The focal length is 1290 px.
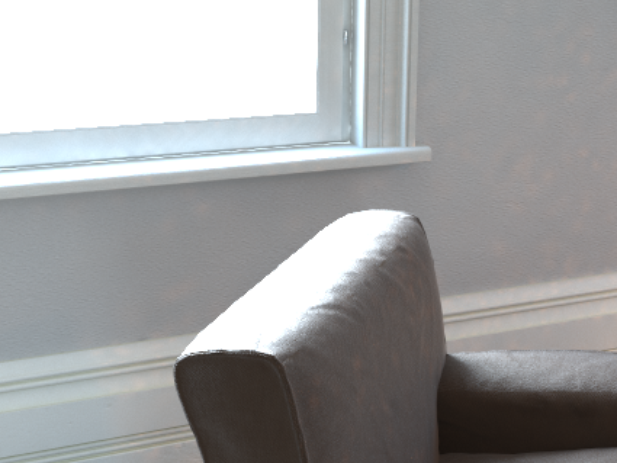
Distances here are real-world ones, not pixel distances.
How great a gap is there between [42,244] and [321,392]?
1.21m

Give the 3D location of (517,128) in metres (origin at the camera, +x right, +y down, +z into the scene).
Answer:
(0.54, -0.27, 3.30)

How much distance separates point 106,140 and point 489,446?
1123mm

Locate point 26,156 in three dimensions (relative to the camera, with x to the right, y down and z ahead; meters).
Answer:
(-0.61, -0.17, 2.89)

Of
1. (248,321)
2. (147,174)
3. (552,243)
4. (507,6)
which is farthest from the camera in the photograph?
(552,243)

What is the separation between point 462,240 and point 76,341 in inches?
39.4

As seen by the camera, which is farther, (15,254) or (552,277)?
(552,277)

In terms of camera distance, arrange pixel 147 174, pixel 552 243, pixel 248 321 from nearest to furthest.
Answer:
pixel 248 321, pixel 147 174, pixel 552 243

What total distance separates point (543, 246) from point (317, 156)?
2.47 feet

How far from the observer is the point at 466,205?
10.8 ft

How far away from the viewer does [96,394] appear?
303 centimetres

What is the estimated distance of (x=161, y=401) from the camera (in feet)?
10.1

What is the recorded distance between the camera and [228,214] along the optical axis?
3064mm

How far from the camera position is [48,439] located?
300cm

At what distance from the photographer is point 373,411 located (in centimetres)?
206

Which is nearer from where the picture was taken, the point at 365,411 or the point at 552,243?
the point at 365,411

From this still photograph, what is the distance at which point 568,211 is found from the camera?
3.43 meters

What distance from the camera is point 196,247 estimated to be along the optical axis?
3057 millimetres

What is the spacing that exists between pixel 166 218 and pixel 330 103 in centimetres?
48

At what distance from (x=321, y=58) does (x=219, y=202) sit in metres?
0.42

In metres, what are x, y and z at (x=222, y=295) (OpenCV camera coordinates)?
(-0.20, 0.15, 3.11)

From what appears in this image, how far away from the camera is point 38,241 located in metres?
2.91

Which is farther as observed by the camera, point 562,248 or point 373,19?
point 562,248
